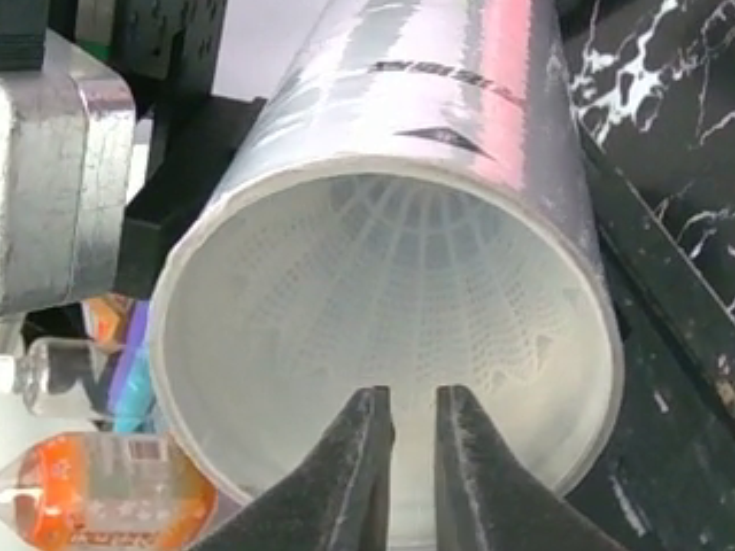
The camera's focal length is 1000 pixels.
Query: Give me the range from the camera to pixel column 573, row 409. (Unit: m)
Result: Around 0.148 m
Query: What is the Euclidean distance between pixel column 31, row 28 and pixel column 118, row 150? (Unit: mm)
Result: Around 23 mm
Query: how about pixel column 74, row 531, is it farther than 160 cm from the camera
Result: No
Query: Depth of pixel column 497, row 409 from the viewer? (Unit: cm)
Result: Around 16.4 cm
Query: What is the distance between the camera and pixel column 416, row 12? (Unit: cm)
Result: Around 19.2 cm
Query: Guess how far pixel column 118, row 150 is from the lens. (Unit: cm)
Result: Around 16.5 cm
